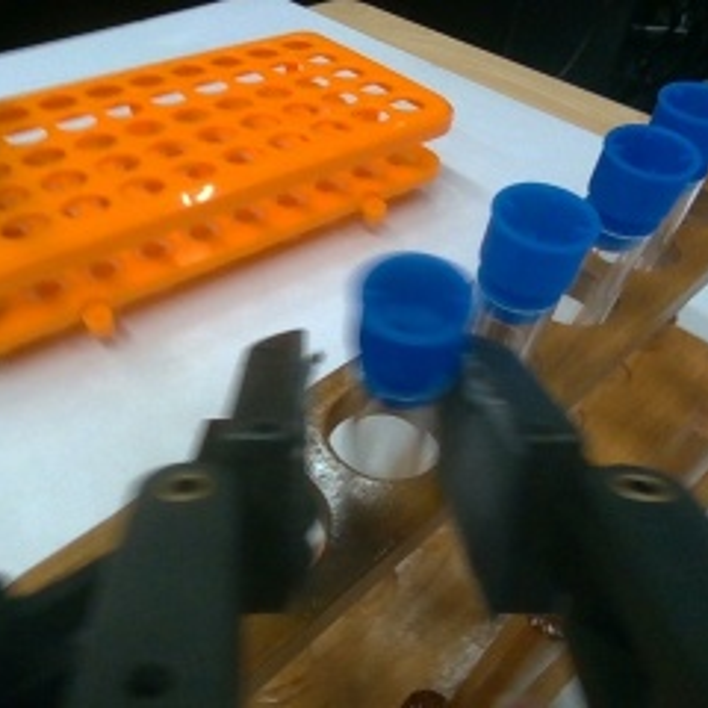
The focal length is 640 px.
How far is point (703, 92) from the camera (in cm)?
13.0
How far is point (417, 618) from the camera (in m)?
0.164
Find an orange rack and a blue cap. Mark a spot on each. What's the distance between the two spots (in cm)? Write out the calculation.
Orange rack: at (140, 172), depth ≈ 25.1 cm
Blue cap: at (414, 287), depth ≈ 7.3 cm
Difference across the image ≈ 10.1 cm
Depth difference = 25.1 − 7.3 = 17.8 cm
Total distance = √(difference across the image² + depth difference²) = √(10.1² + 17.8²) = 20.5 cm
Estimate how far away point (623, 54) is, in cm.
148.9
